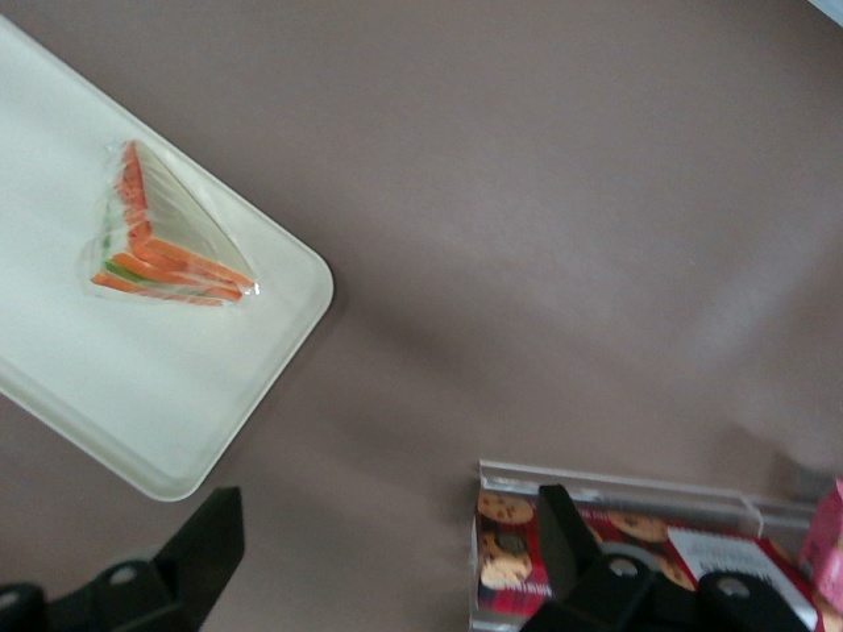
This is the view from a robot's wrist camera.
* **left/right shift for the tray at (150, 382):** Left by 9.2in
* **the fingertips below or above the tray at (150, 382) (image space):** Below
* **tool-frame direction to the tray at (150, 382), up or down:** Down
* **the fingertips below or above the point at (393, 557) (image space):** Above
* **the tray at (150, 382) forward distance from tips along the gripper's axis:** 11.1in
